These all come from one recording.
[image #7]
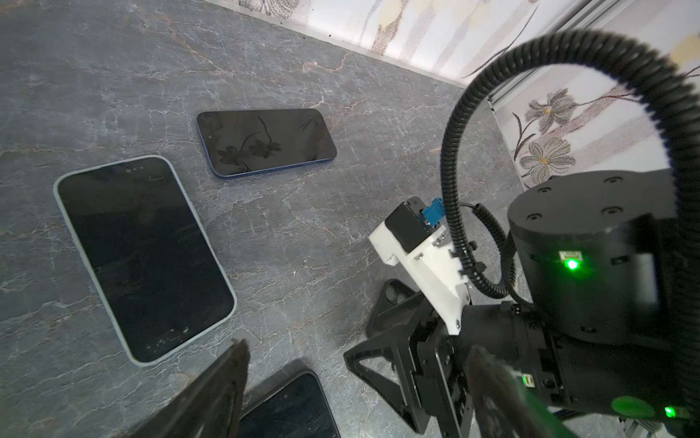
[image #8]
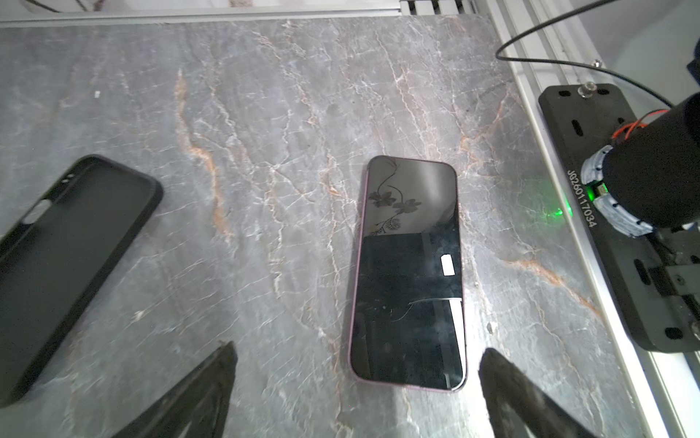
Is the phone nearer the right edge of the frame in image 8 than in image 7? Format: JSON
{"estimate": "yes"}
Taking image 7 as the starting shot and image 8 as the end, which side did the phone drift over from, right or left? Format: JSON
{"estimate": "left"}
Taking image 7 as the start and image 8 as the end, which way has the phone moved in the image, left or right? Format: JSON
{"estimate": "right"}
